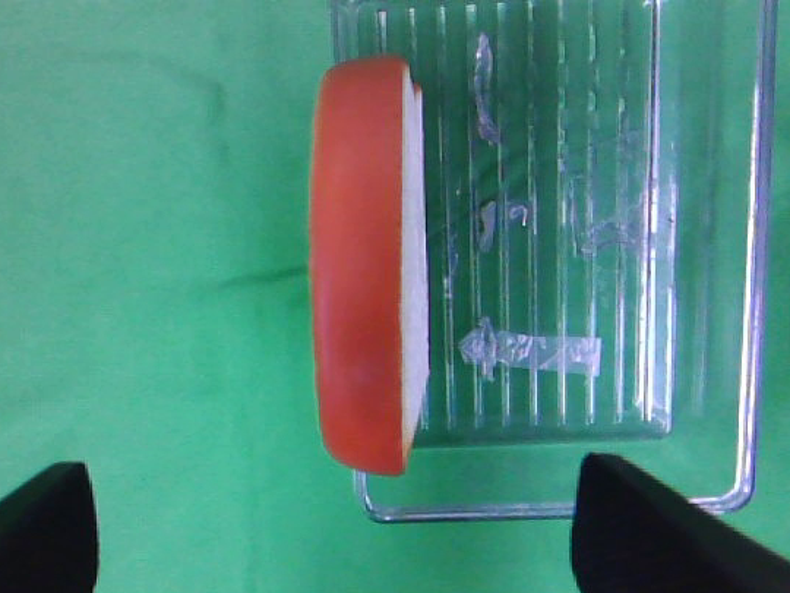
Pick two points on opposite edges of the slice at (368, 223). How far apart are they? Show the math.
Physical size ≈ 9.3 cm
Endpoints: (368, 59), (368, 472)
Size in pixels = 472 − 59 = 413 px
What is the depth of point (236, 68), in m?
0.274
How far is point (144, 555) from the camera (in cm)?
31.4
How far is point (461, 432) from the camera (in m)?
0.298
